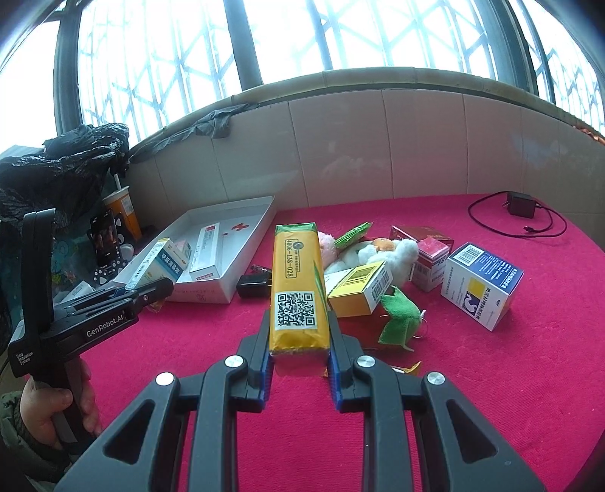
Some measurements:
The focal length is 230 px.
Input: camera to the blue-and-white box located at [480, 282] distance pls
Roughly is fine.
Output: Approximately 17 cm
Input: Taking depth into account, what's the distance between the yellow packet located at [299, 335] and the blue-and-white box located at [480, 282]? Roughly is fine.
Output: Approximately 19 cm
